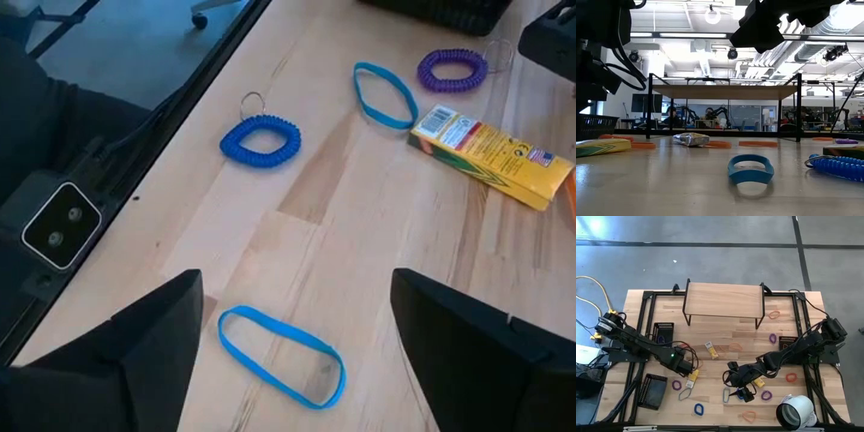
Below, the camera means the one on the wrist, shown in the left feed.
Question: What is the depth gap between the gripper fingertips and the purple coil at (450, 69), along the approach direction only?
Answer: 244 mm.

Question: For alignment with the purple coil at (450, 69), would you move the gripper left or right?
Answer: Right.

